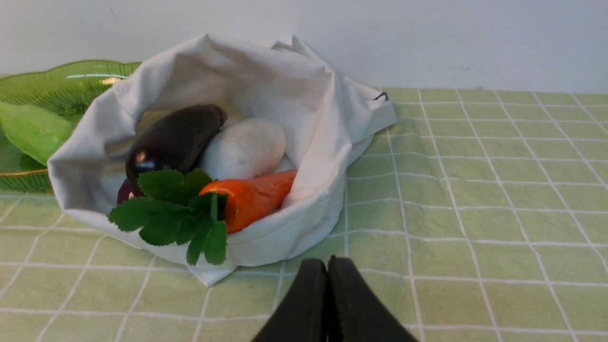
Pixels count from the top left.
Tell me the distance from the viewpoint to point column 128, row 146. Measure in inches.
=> 13.3
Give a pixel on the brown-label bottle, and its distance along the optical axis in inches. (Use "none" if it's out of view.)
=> none
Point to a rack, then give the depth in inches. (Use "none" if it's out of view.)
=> none
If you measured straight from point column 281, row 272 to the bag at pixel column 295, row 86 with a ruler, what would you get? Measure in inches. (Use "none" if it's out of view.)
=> 6.2
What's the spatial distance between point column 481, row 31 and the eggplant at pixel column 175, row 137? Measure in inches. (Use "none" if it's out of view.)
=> 16.1
